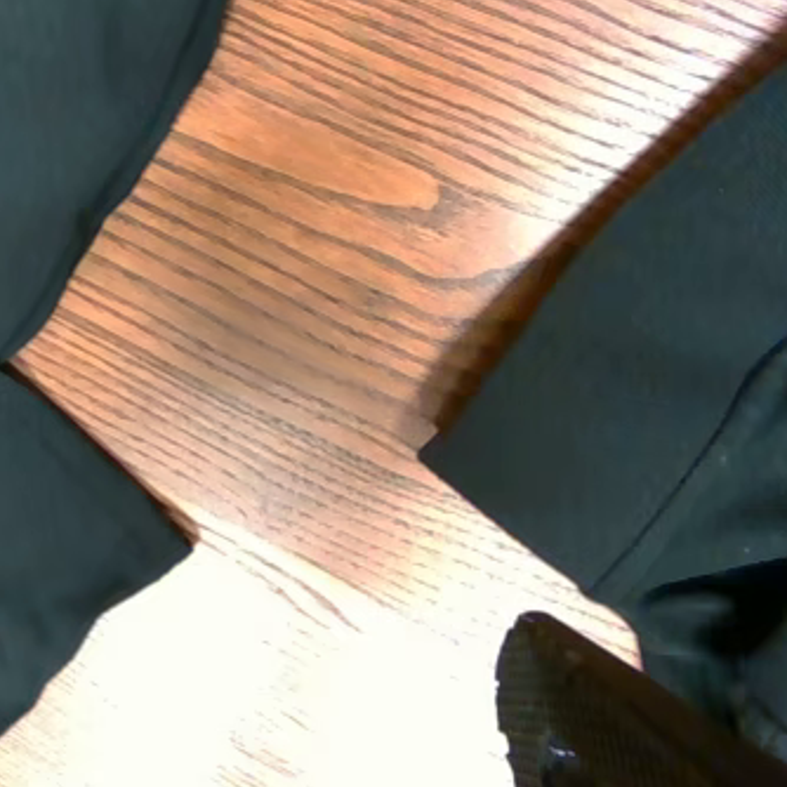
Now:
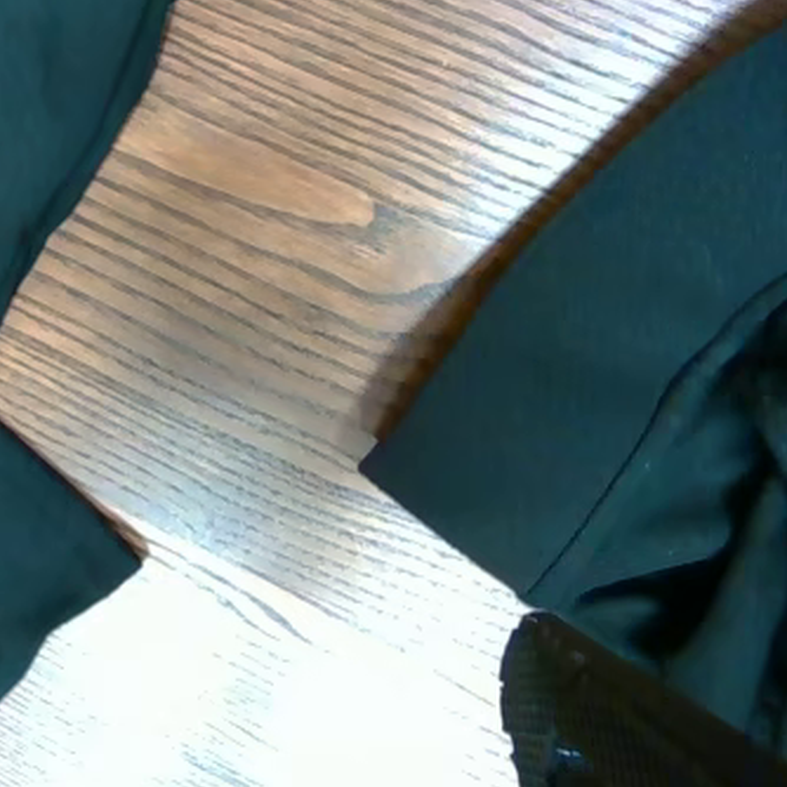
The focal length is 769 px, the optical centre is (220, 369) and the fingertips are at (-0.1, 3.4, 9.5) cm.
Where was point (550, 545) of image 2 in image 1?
[617, 540]
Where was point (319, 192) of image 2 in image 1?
[382, 174]
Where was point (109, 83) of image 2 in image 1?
[170, 63]
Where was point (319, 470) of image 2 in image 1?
[375, 457]
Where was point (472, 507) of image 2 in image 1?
[537, 499]
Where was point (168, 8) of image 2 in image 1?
out of view
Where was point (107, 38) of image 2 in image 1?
[169, 17]
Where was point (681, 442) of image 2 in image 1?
[760, 436]
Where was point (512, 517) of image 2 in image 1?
[579, 510]
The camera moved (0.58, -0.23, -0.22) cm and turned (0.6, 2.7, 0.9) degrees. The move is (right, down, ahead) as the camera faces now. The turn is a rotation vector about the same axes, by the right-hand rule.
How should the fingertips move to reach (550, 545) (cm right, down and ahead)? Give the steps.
Same point in image 1: (617, 540)
Lens distortion: small
Without the rotation = (617, 540) rotated by (-0.6, -2.7, -0.9) degrees = (576, 539)
Parallax in x = 576 - 550 = 26 px
Pixels from centre = 576 - 220 = 356 px
Depth = (focal length · move right - pixels from centre · move ahead) / parallax = (769 · 0.58 - 356 · (-0.22)) / 26 = (446.02 - (-78.32)) / 26 = 524.34 / 26 = 20.2 cm
Right of the camera = (x - centre x) · depth / focal length = (550 - 220) · 20.2 / 769 = 8.7 cm
Down from the camera = (y - centre y) · depth / focal length = (545 - 369) · 20.2 / 769 = 4.6 cm
From the fingertips = (right, down, depth) - fingertips = (8.7, 4.6, 20.2) - (-0.1, 3.4, 9.5) = (8.8, 1.2, 10.7) cm
Would the fingertips close on that exact spot? no
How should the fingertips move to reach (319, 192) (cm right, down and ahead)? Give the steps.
Same point in image 1: (382, 174)
Lens distortion: small
Without the rotation = (382, 174) rotated by (-0.6, -2.7, -0.9) degrees = (341, 182)
Parallax in x = 341 - 319 = 22 px
Pixels from centre = 341 - 220 = 121 px
Depth = (focal length · move right - pixels from centre · move ahead) / parallax = (769 · 0.58 - 121 · (-0.22)) / 22 = (446.02 - (-26.62)) / 22 = 472.64 / 22 = 21.5 cm
Right of the camera = (x - centre x) · depth / focal length = (319 - 220) · 21.5 / 769 = 2.8 cm
Down from the camera = (y - centre y) · depth / focal length = (192 - 369) · 21.5 / 769 = -4.9 cm
From the fingertips = (right, down, depth) - fingertips = (2.8, -4.9, 21.5) - (-0.1, 3.4, 9.5) = (2.9, -8.3, 12.0) cm
Would the fingertips close on that exact spot? no
